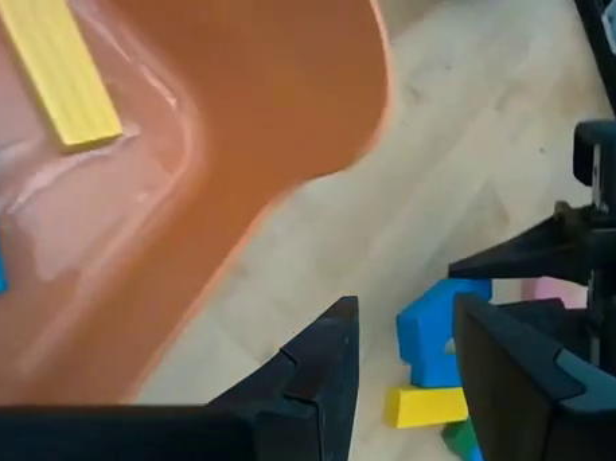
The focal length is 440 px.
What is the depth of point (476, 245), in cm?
36.8
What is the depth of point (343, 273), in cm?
27.9
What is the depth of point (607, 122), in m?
0.220
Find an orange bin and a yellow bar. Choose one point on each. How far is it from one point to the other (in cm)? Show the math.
Orange bin: pixel (246, 81), depth ≈ 18.6 cm
Yellow bar: pixel (41, 24), depth ≈ 16.9 cm
Difference across the image ≈ 7.8 cm
Depth difference = 18.6 − 16.9 = 1.7 cm
Straight-line distance = √(difference across the image² + depth difference²) = √(7.8² + 1.7²) = 8.0 cm
